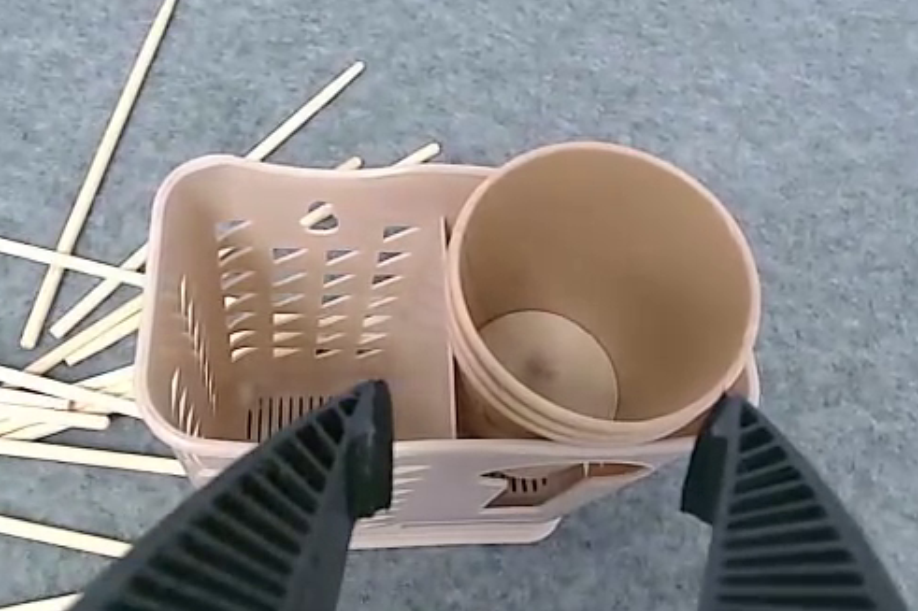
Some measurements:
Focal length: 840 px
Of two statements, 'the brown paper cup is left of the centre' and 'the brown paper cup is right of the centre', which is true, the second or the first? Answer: the second
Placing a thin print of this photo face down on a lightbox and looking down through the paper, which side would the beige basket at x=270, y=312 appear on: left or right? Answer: right
